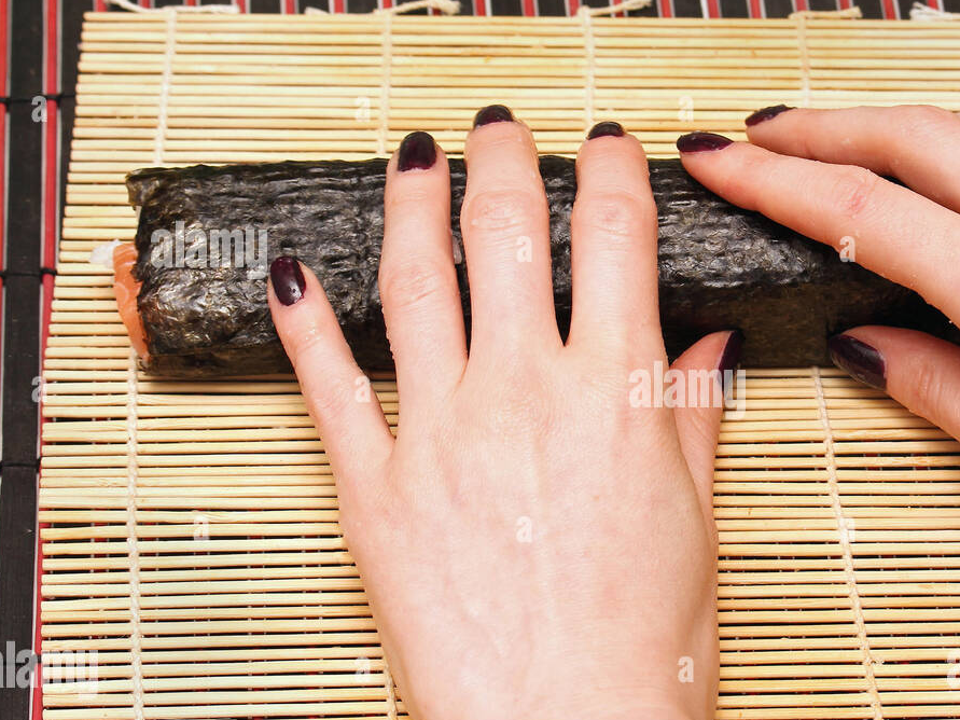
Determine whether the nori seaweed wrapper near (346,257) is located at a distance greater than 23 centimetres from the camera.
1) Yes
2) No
1) Yes

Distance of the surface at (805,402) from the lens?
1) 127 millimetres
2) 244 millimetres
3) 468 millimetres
3) 468 millimetres

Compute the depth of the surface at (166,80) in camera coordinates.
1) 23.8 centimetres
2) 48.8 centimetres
2) 48.8 centimetres

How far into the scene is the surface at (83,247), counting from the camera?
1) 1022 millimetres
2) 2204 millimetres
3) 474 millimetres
3) 474 millimetres

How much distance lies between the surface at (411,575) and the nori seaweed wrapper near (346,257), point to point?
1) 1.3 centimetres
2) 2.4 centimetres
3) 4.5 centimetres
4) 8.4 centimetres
4) 8.4 centimetres

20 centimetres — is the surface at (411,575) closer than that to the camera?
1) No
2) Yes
1) No

